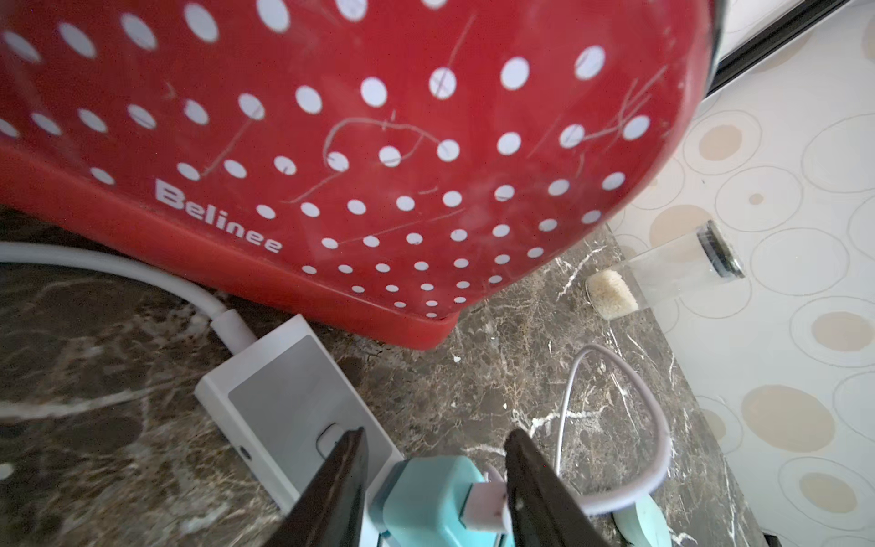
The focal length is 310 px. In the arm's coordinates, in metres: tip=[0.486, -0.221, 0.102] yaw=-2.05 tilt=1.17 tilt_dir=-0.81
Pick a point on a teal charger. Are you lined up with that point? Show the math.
Teal charger: at (431, 497)
Going straight down, the gripper lands at: (328, 462)
Offset right in the picture ≈ 0.015 m
Offset up in the picture ≈ -0.013 m
Picture right, in the arm's axes = (cos(yaw), sin(yaw)) = (cos(-2.05), sin(-2.05)) = (-0.461, -0.887)
Picture up, in the arm's axes = (-sin(yaw), cos(yaw)) = (0.887, -0.461)
Move = offset right × picture right + offset up × picture up = 0.015 × (-0.461, -0.887) + (-0.013) × (0.887, -0.461) = (-0.018, -0.007) m
Goal = tip + move = (0.486, -0.221) + (-0.018, -0.007) = (0.468, -0.228) m
Length of the move = √((-0.018)² + (-0.007)²) = 0.019 m
Lined up (within 0.02 m)? 0.019 < 0.02, so yes
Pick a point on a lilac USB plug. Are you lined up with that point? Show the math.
Lilac USB plug: at (488, 504)
Going straight down, the gripper lands at: (328, 462)
Offset right in the picture ≈ 0.027 m
Offset up in the picture ≈ -0.014 m
Picture right, in the arm's axes = (cos(yaw), sin(yaw)) = (cos(-2.05), sin(-2.05)) = (-0.461, -0.887)
Picture up, in the arm's axes = (-sin(yaw), cos(yaw)) = (0.887, -0.461)
Move = offset right × picture right + offset up × picture up = 0.027 × (-0.461, -0.887) + (-0.014) × (0.887, -0.461) = (-0.025, -0.017) m
Goal = tip + move = (0.486, -0.221) + (-0.025, -0.017) = (0.461, -0.238) m
Length of the move = √((-0.025)² + (-0.017)²) = 0.030 m
Lined up (within 0.02 m)? 0.030 ≥ 0.02, so no
